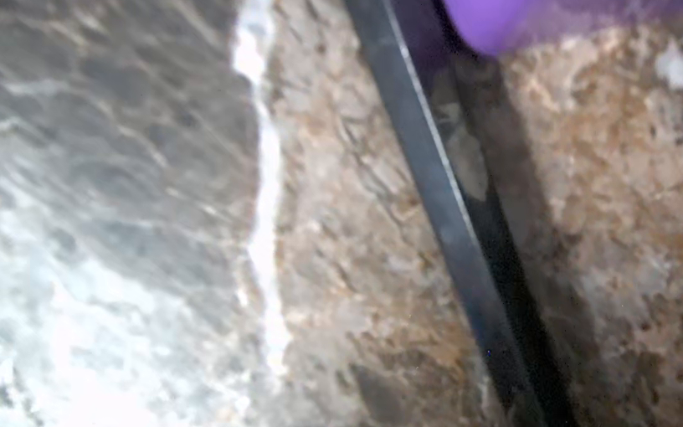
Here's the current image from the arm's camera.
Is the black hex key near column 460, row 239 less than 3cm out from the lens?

No.

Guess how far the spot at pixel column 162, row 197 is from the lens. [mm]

Approximately 89mm.

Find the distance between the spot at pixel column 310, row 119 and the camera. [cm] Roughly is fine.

Approximately 8cm.

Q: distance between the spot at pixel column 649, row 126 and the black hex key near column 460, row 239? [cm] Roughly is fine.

Approximately 3cm.

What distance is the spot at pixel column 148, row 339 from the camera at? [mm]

Approximately 93mm.

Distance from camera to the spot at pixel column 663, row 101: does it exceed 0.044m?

Yes.

